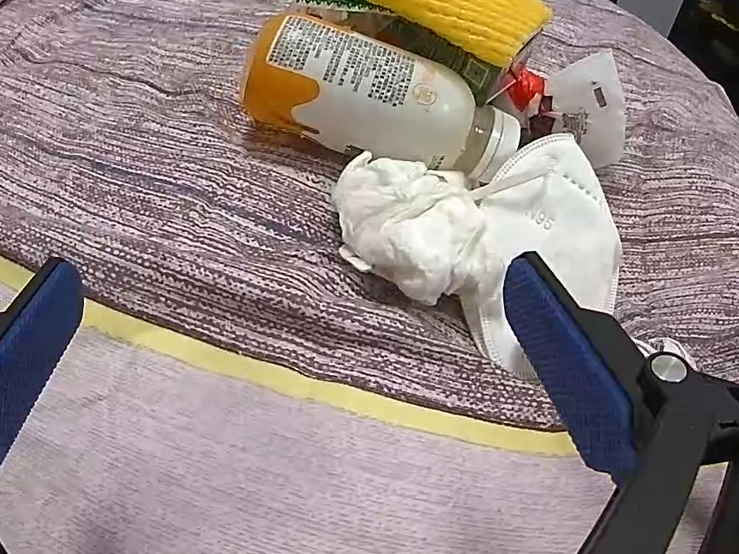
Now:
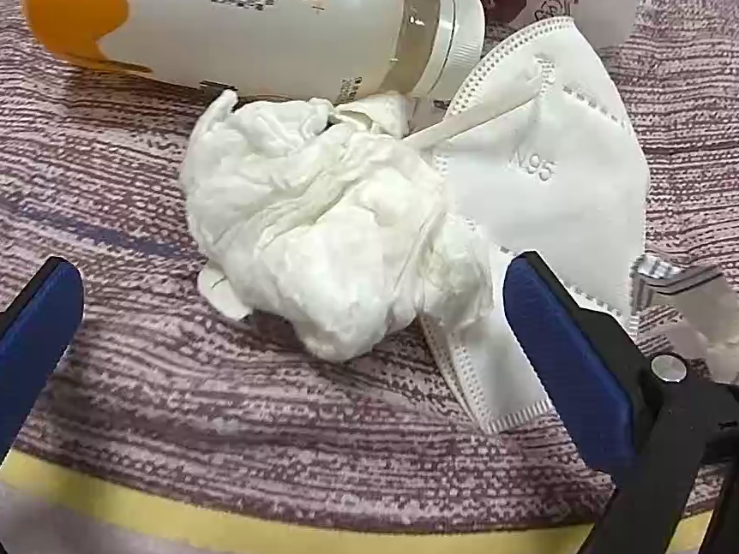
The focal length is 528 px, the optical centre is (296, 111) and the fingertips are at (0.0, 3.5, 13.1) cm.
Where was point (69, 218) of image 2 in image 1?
[251, 212]
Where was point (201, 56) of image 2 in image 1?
[353, 128]
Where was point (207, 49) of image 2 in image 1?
[358, 124]
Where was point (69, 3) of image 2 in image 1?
[281, 81]
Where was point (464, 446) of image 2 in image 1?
[487, 367]
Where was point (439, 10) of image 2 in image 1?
[493, 125]
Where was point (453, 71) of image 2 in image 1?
[497, 162]
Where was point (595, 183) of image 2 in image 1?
[580, 237]
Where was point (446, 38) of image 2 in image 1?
[495, 143]
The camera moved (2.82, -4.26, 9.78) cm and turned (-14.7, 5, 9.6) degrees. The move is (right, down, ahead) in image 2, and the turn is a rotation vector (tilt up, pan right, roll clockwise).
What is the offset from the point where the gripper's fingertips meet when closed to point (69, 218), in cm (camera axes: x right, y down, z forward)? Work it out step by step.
Match in image 1: (251, 212)
Lens distortion: too large to triangulate
Depth by eye ≈ 14.5 cm
Right of the camera ≈ -6.8 cm
Down from the camera ≈ 3.2 cm
Offset = (right, down, depth) - fingertips = (-6.8, 3.2, 14.5) - (0.0, 3.5, 13.1) = (-6.8, -0.3, 1.4) cm
Between the fingers? no
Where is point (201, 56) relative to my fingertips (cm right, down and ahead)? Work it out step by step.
Match in image 1: (353, 128)
Lens distortion: small
With the camera's turn undone = (353, 128) rotated by (14.7, -5, -9.6) degrees = (298, -15)
Shift in x = 298 - 201 = 97 px
Pixels from centre = 298 - 296 = 2 px
Depth = (focal length * move right - pixels from centre * move ahead) / shift = (528 * 2.82 - 2 * 9.78) / 97 = (1488.96 - 19.56) / 97 = 1469.4 / 97 = 15.1 cm
Right of the camera = (x - centre x) * depth / focal length = (201 - 296) * 15.1 / 528 = -2.7 cm
Down from the camera = (y - centre y) * depth / focal length = (56 - 111) * 15.1 / 528 = -1.6 cm
Offset = (right, down, depth) - fingertips = (-2.7, -1.6, 15.1) - (0.0, 3.5, 13.1) = (-2.7, -5.1, 2.0) cm
Between the fingers? no
